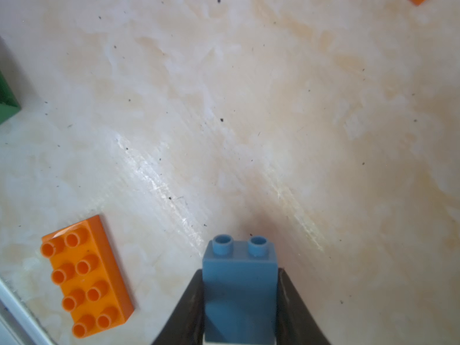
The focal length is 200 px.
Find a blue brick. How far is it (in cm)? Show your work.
Position in the image: (239, 264)
Endpoints: (204, 288), (276, 291)
Size in the image = sqrt((276 - 204)^2 + (291 - 288)^2) = 72 px
Physical size: about 3.0 cm
Depth = focal length * physical size / size in the image = 200 * 3.0 / 72 = 8.3 cm
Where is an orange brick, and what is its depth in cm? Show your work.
Position in the image: (77, 250)
Endpoints: (67, 227), (105, 329)
Size in the image = sqrt((105 - 67)^2 + (329 - 227)^2) = 109 px
Physical size: about 6.1 cm
Depth = focal length * physical size / size in the image = 200 * 6.1 / 109 = 11.2 cm
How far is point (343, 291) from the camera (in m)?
0.12
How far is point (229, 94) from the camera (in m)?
0.12
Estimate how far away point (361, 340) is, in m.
0.12
